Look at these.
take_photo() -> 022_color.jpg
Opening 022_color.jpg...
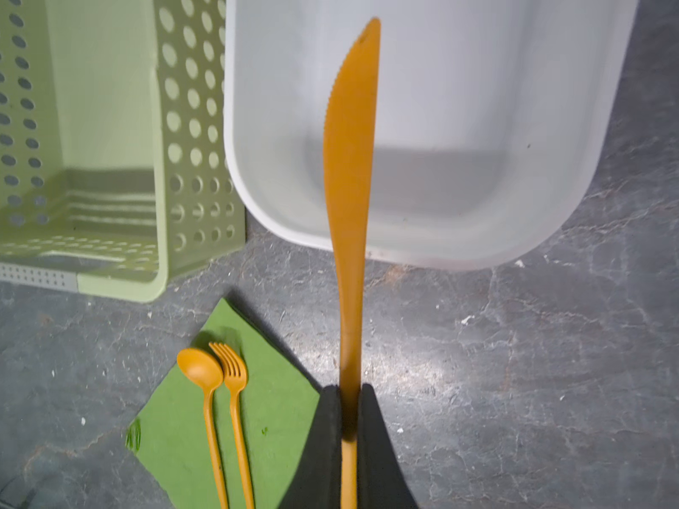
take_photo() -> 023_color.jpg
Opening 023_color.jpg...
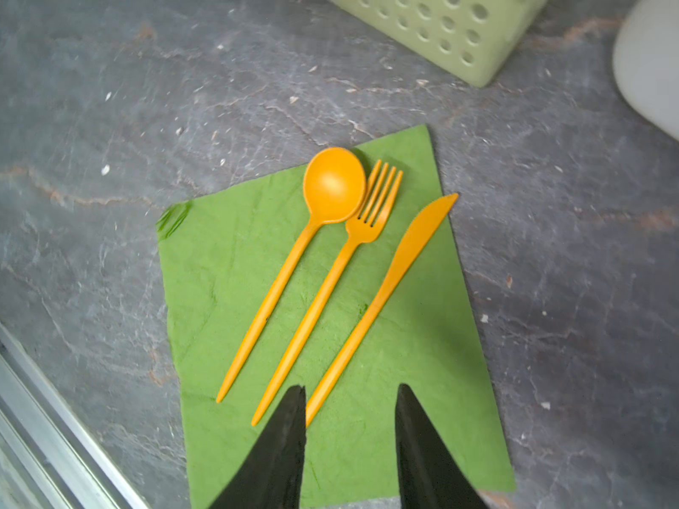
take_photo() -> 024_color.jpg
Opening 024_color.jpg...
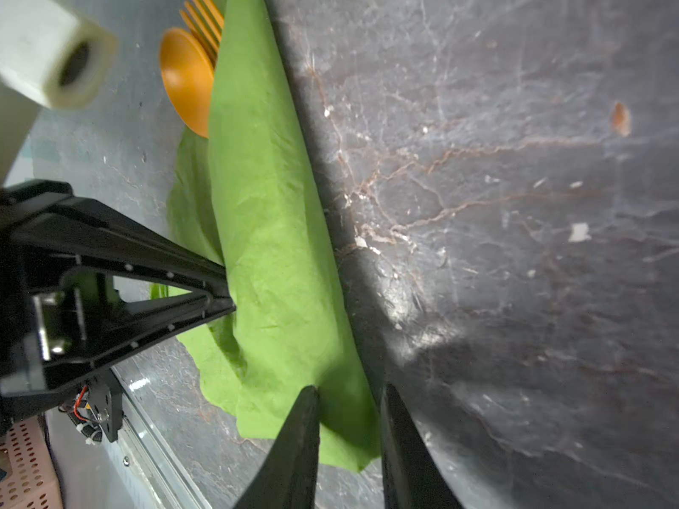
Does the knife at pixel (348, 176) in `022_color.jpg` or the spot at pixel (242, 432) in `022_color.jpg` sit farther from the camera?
The spot at pixel (242, 432) in `022_color.jpg` is further away.
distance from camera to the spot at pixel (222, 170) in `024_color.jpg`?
Somewhere near 123 millimeters.
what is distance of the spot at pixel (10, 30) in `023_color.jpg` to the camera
Somewhere near 277 millimeters.
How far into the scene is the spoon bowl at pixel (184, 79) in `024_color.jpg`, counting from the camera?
Roughly 142 millimeters.
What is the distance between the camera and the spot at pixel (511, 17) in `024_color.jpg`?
Roughly 70 millimeters from the viewpoint.
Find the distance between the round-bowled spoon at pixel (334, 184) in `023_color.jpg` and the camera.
Roughly 178 millimeters.
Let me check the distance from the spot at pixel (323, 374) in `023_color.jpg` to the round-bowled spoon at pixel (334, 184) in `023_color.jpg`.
It's about 112 millimeters.
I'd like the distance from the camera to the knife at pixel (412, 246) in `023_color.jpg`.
About 174 millimeters from the camera.
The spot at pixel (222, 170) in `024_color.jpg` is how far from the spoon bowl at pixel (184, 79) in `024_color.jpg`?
Close to 58 millimeters.
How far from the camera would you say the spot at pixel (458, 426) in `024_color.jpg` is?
The spot at pixel (458, 426) in `024_color.jpg` sits about 94 millimeters away.
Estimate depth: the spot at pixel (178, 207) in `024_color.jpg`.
That's 178 millimeters.
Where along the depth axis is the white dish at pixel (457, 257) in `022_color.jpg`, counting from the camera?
The white dish at pixel (457, 257) in `022_color.jpg` sits about 125 millimeters away.
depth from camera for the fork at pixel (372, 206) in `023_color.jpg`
I'd say 182 millimeters.
